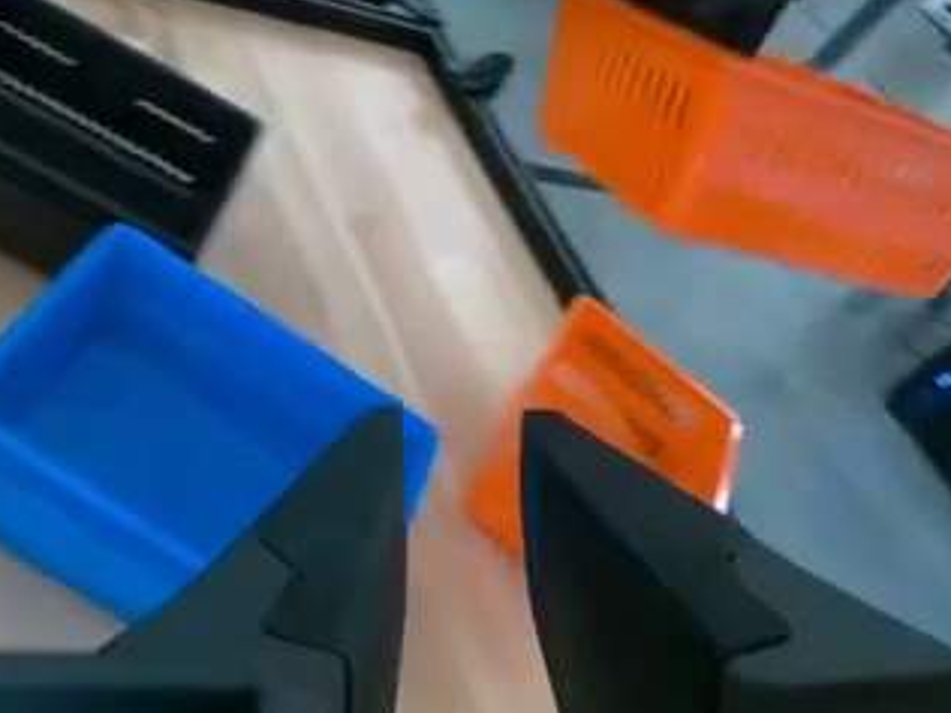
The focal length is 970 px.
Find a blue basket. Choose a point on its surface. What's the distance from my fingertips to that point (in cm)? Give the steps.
Where the fingertips would meet: pixel (448, 475), depth: about 10.9 cm
Blue basket: pixel (157, 446), depth: about 39.4 cm
Ahead = object depth - fingertip depth = 39.4 - 10.9 = 28.5 cm
Right of the fingertips: about -9.0 cm
Down from the fingertips: about 3.7 cm
Straight-line distance = sqrt(ahead^2 + right^2 + down^2) = sqrt(28.5^2 + (-9.0)^2 + 3.7^2) = 30.1 cm
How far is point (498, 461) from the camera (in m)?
0.47
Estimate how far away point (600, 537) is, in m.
0.08
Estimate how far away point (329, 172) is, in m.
0.60
